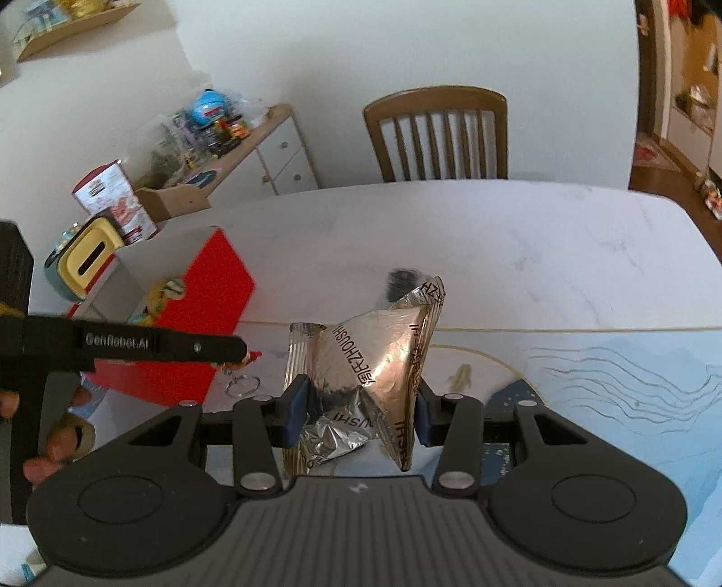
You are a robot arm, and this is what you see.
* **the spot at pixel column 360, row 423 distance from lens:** 0.120 meters
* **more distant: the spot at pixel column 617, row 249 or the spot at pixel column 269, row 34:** the spot at pixel column 269, row 34
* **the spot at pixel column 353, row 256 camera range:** 0.451 meters
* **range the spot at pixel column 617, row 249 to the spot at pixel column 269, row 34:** 1.190 meters
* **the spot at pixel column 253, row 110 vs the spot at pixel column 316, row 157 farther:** the spot at pixel column 316, row 157
